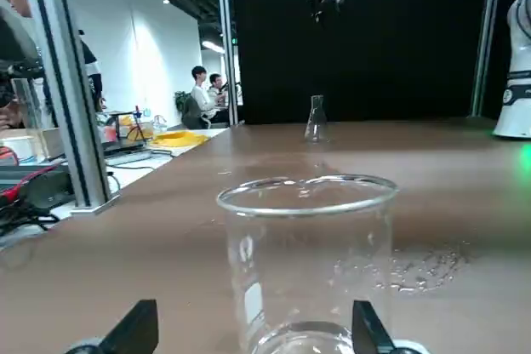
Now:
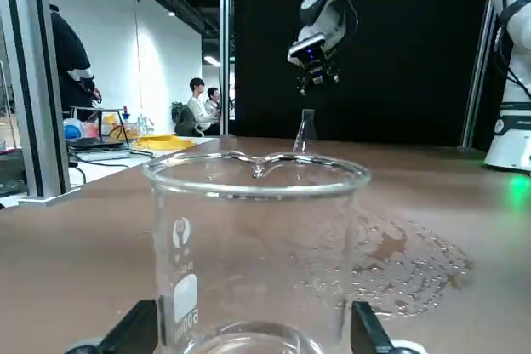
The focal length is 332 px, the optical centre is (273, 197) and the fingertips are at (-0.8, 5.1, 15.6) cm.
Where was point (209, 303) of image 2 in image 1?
[273, 307]
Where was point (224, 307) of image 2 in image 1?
[285, 310]
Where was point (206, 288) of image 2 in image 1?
[270, 295]
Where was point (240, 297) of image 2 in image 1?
[298, 300]
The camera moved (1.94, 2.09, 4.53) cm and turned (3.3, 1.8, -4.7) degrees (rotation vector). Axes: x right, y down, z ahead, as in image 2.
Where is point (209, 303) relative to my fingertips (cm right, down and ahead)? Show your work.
In image 1: (273, 307)
Lens distortion: small
With the camera's turn undone = (273, 307) rotated by (-3.3, -1.8, 4.7) degrees = (252, 328)
Disparity in x = 252 − 209 = 43 px
Pixels from centre = 252 − 273 = -21 px
Depth = (focal length × move right − pixels from centre × move ahead) / disparity = (332 × 1.94 − (-21) × 4.53) / 43 = (644.08 − (-95.13)) / 43 = 739.21 / 43 = 17.2 cm
Right of the camera = (x − centre x) × depth / focal length = (209 − 273) × 17.2 / 332 = -3.3 cm
Down from the camera = (y − centre y) × depth / focal length = (303 − 197) × 17.2 / 332 = 5.5 cm
Offset = (right, down, depth) − fingertips = (-3.3, 5.5, 17.2) − (-0.8, 5.1, 15.6) = (-2.5, 0.4, 1.6) cm
Between the fingers? maybe
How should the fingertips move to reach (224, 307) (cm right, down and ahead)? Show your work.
In image 1: (285, 310)
Lens distortion: small
With the camera's turn undone = (285, 310) rotated by (-3.3, -1.8, 4.7) degrees = (264, 332)
Disparity in x = 264 − 224 = 40 px
Pixels from centre = 264 − 273 = -9 px
Depth = (focal length × move right − pixels from centre × move ahead) / disparity = (332 × 1.94 − (-9) × 4.53) / 40 = (644.08 − (-40.77)) / 40 = 684.85 / 40 = 17.1 cm
Right of the camera = (x − centre x) × depth / focal length = (224 − 273) × 17.1 / 332 = -2.5 cm
Down from the camera = (y − centre y) × depth / focal length = (307 − 197) × 17.1 / 332 = 5.7 cm
Offset = (right, down, depth) − fingertips = (-2.5, 5.7, 17.1) − (-0.8, 5.1, 15.6) = (-1.7, 0.6, 1.5) cm
Between the fingers? maybe
